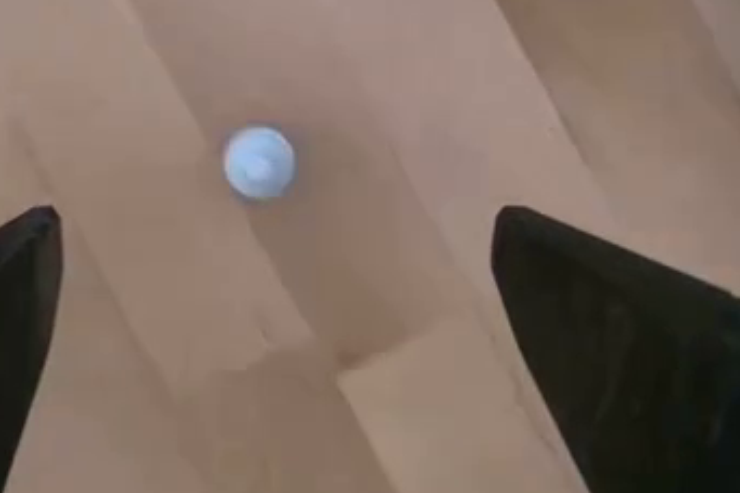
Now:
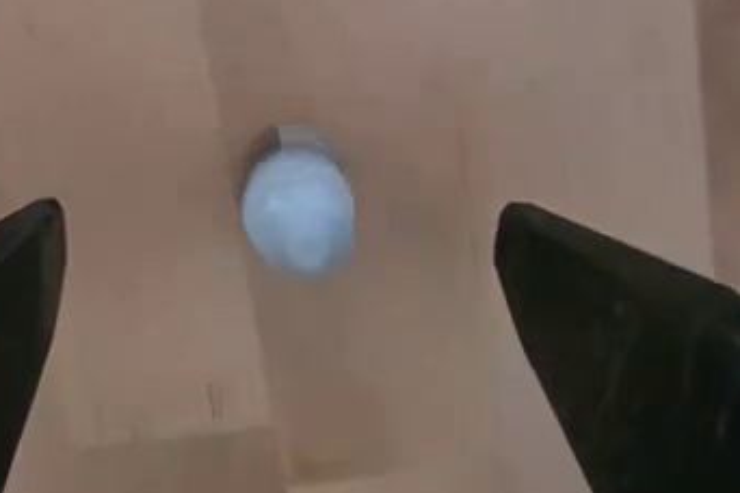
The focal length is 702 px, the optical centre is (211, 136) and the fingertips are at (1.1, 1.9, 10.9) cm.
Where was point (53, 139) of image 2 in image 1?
[96, 180]
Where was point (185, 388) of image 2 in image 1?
[237, 322]
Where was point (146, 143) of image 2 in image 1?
[156, 163]
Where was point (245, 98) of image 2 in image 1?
[214, 115]
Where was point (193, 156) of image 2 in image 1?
[189, 161]
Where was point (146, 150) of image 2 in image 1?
[158, 167]
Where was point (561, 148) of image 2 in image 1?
[427, 81]
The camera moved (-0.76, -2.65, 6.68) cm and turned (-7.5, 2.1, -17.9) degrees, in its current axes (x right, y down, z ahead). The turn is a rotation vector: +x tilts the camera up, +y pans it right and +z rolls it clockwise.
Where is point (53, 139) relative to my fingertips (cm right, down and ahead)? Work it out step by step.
Match in image 1: (96, 180)
Lens distortion: small
Corrected for the turn = (96, 180) rotated by (7.5, -2.1, 17.9) degrees = (76, 47)
Parallax in y = 47 - 139 = -92 px
Pixels from centre = 47 - 136 = -89 px
Depth = (focal length × move down - pixels from centre × move ahead) / parallax = (702 × (-2.65) - (-89) × 6.68) / (-92) = (-1860.3 - (-594.52)) / (-92) = -1265.78 / (-92) = 13.8 cm
Right of the camera = (x - centre x) × depth / focal length = (53 - 211) × 13.8 / 702 = -3.1 cm
Down from the camera = (y - centre y) × depth / focal length = (139 - 136) × 13.8 / 702 = 0.1 cm
From the fingertips = (right, down, depth) - fingertips = (-3.1, 0.1, 13.8) - (1.1, 1.9, 10.9) = (-4.2, -1.8, 2.9) cm
Is that point where the fingertips would close? no
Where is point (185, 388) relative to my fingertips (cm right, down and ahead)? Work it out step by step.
Match in image 1: (237, 322)
Lens distortion: small
Corrected for the turn = (237, 322) rotated by (7.5, -2.1, 17.9) degrees = (168, 223)
Parallax in y = 223 - 388 = -165 px
Pixels from centre = 223 - 136 = 87 px
Depth = (focal length × move down - pixels from centre × move ahead) / parallax = (702 × (-2.65) - 87 × 6.68) / (-165) = (-1860.3 - 581.16) / (-165) = -2441.46 / (-165) = 14.8 cm
Right of the camera = (x - centre x) × depth / focal length = (185 - 211) × 14.8 / 702 = -0.5 cm
Down from the camera = (y - centre y) × depth / focal length = (388 - 136) × 14.8 / 702 = 5.3 cm
From the fingertips = (right, down, depth) - fingertips = (-0.5, 5.3, 14.8) - (1.1, 1.9, 10.9) = (-1.6, 3.4, 3.9) cm
Is that point where the fingertips would close? no
